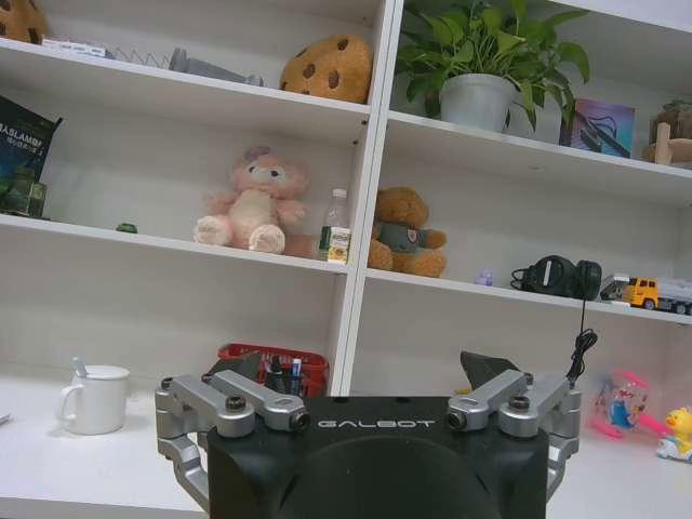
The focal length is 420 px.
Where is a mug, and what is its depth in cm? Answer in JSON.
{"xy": [95, 398], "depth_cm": 67.5}
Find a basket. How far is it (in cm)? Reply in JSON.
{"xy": [277, 367], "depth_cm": 84.3}
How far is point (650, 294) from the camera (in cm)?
106.5
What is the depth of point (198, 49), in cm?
107.3
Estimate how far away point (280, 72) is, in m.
1.100
